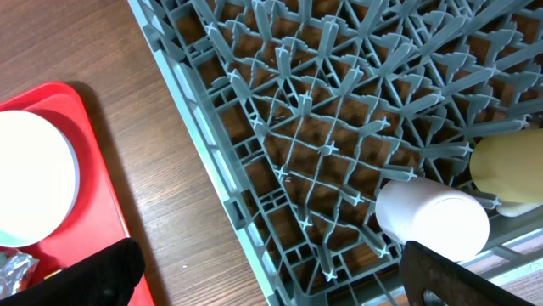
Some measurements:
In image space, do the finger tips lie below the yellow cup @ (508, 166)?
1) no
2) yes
2
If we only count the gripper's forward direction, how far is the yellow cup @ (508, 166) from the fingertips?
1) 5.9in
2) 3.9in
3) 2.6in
1
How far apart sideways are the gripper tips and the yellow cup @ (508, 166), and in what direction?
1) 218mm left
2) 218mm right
2
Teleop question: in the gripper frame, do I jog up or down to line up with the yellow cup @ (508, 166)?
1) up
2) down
2
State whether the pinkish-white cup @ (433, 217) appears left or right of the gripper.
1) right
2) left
1
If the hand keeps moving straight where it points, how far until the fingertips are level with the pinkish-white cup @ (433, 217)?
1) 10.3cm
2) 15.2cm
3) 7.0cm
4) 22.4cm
1
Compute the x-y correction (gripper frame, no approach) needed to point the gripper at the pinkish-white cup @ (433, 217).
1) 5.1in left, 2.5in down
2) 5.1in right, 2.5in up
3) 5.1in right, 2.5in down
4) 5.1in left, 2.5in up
3
